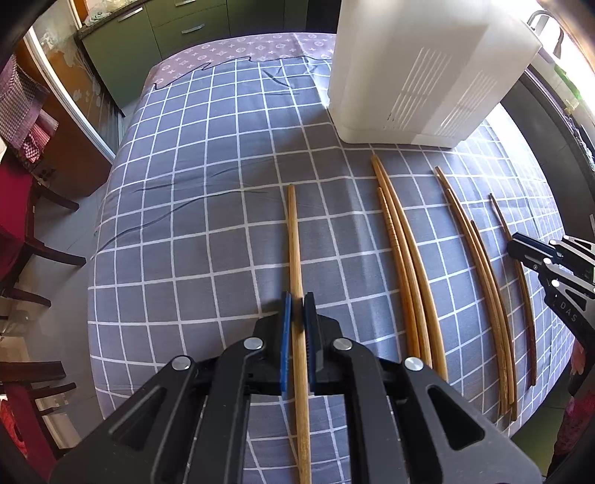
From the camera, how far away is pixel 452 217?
0.501ft

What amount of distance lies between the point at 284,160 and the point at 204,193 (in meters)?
0.061

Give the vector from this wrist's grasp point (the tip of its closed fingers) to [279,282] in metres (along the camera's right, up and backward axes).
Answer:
(-0.009, 0.013, -0.002)

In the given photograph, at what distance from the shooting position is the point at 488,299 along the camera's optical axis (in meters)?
0.132

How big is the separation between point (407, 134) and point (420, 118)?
0.069 ft

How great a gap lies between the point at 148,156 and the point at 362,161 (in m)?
0.178

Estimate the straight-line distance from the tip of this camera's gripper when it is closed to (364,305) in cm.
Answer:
4.2

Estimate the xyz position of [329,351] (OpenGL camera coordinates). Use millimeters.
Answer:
(12, -39, -76)

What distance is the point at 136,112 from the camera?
17.6 cm

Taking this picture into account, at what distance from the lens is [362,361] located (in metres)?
0.068

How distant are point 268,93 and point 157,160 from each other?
0.118m

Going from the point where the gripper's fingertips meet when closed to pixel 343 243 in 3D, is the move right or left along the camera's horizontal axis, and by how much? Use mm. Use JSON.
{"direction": "right", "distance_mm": 30}

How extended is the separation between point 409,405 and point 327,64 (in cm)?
29.9

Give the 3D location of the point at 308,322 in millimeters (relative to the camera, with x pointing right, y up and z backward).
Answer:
(5, -33, -91)

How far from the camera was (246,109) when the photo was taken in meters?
0.174

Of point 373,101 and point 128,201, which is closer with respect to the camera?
point 373,101

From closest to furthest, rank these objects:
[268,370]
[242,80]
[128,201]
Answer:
[268,370] < [128,201] < [242,80]

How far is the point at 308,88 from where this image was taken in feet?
0.611

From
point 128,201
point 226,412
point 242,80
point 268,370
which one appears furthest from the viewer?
point 242,80

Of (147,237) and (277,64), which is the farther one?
(277,64)

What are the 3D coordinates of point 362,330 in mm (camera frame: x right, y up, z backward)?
(40, -51, -126)

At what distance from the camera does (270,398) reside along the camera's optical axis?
4.40 inches

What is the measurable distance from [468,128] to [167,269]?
267mm

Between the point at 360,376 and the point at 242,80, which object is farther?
the point at 242,80

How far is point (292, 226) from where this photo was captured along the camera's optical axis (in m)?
0.142

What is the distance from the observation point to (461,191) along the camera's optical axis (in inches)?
6.34

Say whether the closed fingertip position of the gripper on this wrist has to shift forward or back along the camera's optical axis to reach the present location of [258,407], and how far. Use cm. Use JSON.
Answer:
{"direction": "back", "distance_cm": 2.1}
